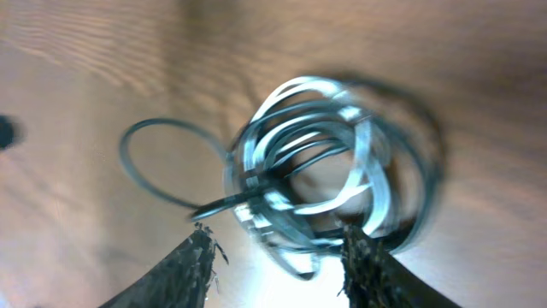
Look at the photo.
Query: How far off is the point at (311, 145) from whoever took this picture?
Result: 21.8 cm.
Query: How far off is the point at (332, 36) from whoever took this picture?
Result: 21.6 cm.
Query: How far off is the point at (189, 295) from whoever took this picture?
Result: 7.9 cm.
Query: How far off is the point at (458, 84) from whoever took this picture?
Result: 17.4 cm.
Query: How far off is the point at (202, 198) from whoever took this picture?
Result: 27.6 cm.
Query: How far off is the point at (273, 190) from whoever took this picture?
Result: 22.0 cm.
